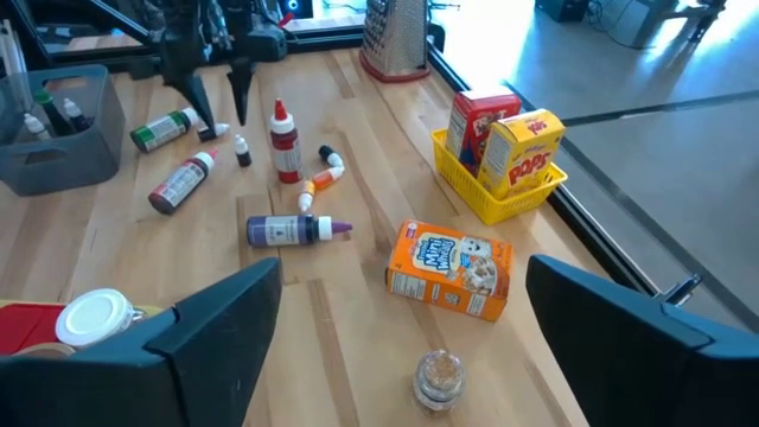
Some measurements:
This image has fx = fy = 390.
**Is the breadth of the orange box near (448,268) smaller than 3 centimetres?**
no

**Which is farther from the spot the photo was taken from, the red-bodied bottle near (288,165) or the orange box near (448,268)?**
the red-bodied bottle

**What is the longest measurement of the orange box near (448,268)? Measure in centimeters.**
12.0 centimetres

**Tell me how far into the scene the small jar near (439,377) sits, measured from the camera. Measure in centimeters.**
30.2 centimetres

